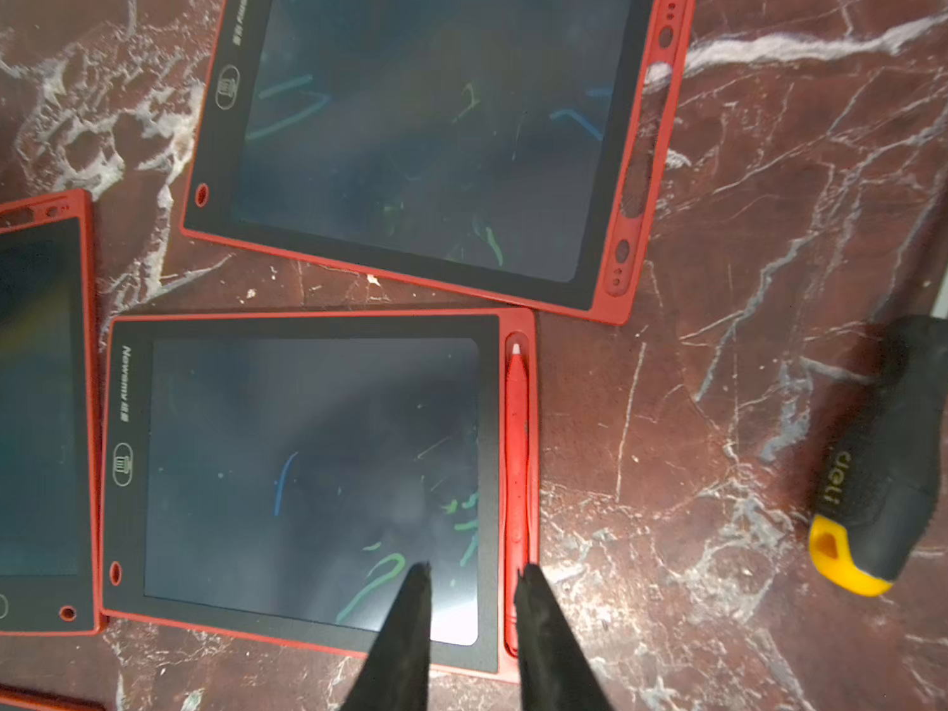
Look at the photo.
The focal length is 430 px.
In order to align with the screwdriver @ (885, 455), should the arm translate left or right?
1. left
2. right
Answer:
2. right
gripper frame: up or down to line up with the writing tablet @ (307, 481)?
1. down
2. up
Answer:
1. down
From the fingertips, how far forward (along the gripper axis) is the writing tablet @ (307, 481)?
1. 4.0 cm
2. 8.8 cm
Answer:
2. 8.8 cm
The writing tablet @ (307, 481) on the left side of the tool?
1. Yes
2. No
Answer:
1. Yes
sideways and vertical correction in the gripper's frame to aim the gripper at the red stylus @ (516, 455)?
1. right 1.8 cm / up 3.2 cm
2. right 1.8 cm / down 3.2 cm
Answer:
2. right 1.8 cm / down 3.2 cm
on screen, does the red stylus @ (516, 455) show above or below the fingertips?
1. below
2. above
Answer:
2. above
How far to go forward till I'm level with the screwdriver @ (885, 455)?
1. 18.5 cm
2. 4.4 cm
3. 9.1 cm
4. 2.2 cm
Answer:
2. 4.4 cm
